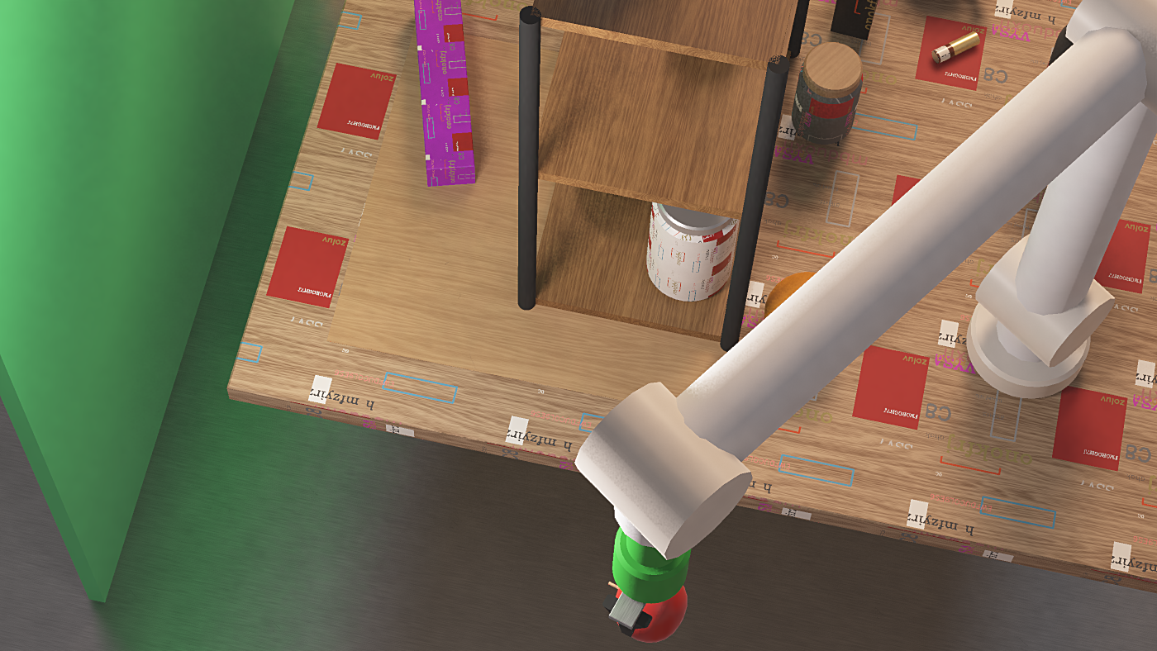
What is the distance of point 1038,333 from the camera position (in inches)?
93.28

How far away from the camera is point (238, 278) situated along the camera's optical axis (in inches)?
130.65

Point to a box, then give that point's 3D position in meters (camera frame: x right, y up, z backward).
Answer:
(444, 92), at (-0.134, 0.232, -2.565)

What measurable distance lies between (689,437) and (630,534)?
0.116 meters

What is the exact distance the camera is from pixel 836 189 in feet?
8.431

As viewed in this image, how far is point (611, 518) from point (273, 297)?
2.651 feet

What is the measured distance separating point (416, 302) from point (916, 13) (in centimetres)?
61.2

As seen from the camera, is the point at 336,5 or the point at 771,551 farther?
the point at 336,5

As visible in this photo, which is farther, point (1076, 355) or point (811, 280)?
point (1076, 355)

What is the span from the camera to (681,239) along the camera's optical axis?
2380 mm

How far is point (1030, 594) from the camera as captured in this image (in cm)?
315.6

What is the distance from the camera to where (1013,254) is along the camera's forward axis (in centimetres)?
237.7

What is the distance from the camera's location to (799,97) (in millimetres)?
2542

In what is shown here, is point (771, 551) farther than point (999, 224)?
Yes

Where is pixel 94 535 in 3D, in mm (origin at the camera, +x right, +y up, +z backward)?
(-565, -246, -3004)

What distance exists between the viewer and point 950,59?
2639 mm

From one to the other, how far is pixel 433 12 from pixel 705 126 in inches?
16.98

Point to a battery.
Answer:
(955, 47)

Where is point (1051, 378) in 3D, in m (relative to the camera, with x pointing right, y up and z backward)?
(0.450, -0.051, -2.446)
